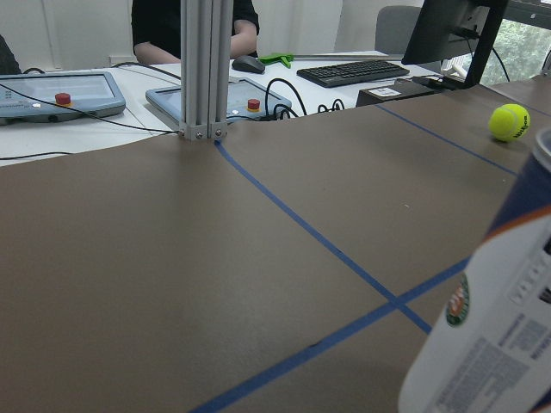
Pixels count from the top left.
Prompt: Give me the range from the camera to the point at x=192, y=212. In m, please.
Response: I'd say 0.454 m.

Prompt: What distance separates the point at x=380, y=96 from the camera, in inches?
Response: Somewhere near 39.4 in.

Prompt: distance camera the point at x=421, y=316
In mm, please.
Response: The point at x=421, y=316 sits about 364 mm away.

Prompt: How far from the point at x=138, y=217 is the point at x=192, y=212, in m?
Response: They're about 0.058 m apart.

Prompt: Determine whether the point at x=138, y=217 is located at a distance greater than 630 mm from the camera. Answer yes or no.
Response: No

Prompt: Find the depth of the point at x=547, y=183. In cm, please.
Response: Its depth is about 16.6 cm.

